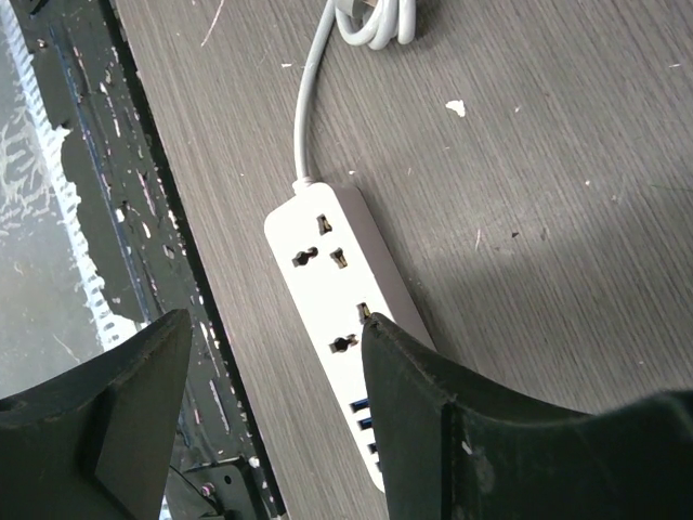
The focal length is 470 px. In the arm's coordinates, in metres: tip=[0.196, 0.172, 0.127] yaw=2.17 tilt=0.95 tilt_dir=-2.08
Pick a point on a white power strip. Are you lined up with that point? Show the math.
White power strip: at (337, 265)
Spot straight below the gripper: (375, 294)
Error right in the image ≈ -0.021 m
Error up in the image ≈ 0.013 m
Image right, in the arm's axes = (cos(yaw), sin(yaw)) = (cos(2.17), sin(2.17)) = (-0.564, 0.826)
Image up, in the arm's axes = (-sin(yaw), cos(yaw)) = (-0.826, -0.564)
Move = error right * image right + error up * image up = -0.021 * (-0.564, 0.826) + 0.013 * (-0.826, -0.564) = (0.001, -0.025) m
Goal = tip + move = (0.196, 0.172) + (0.001, -0.025) = (0.197, 0.147) m
Length of the move = sqrt(0.001^2 + (-0.025)^2) = 0.025 m
Lined up (within 0.02 m)? 0.025 >= 0.02, so no
